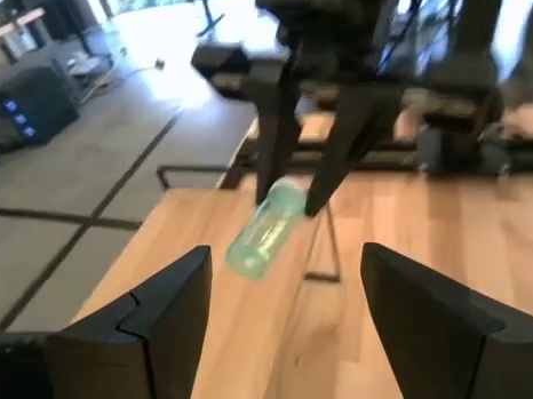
- claw tip to the pale teal-green medicine bottle at [254, 249] distance: 8 centimetres
